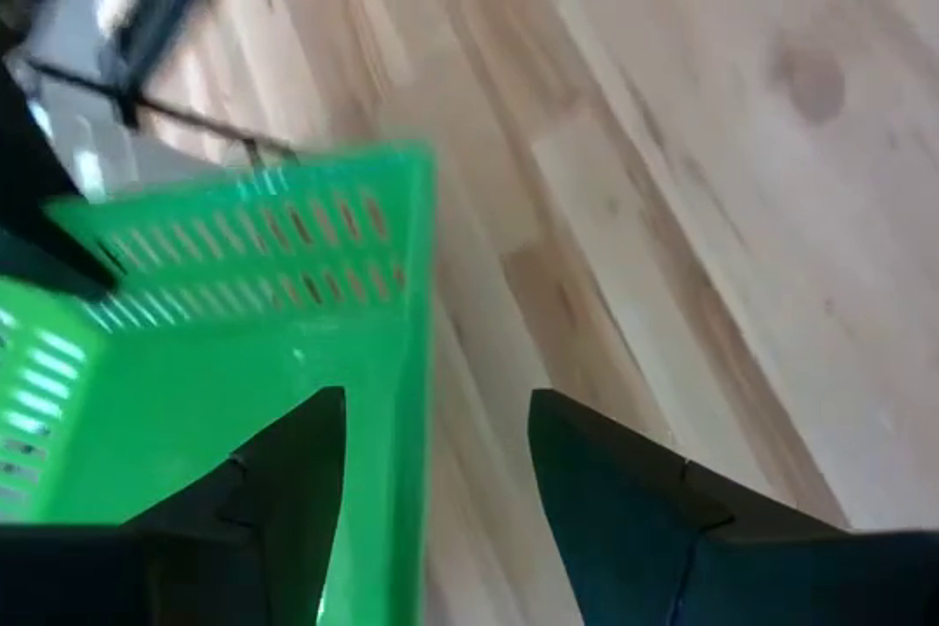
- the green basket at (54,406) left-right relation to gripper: left
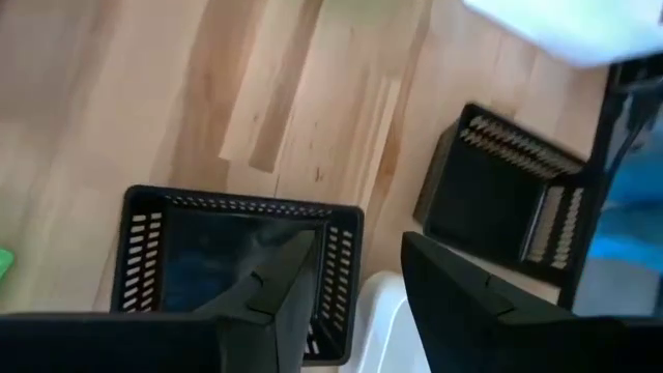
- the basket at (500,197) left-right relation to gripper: right
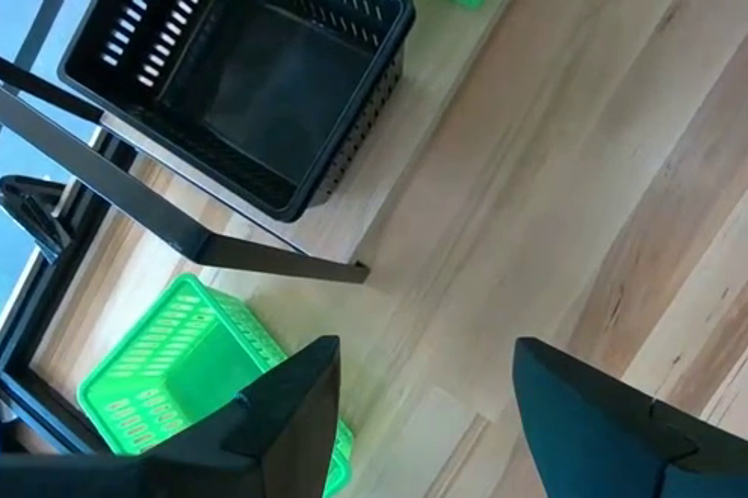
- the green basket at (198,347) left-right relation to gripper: left
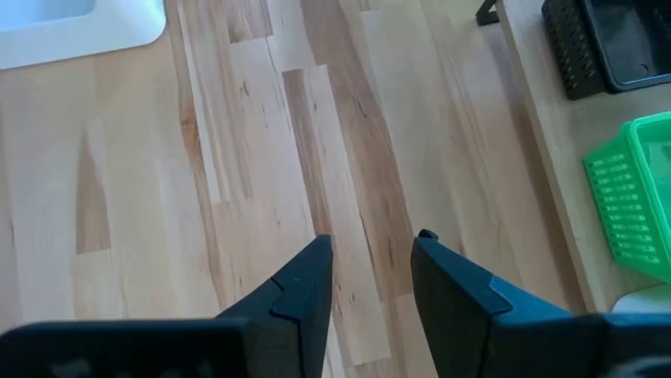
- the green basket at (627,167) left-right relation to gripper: right
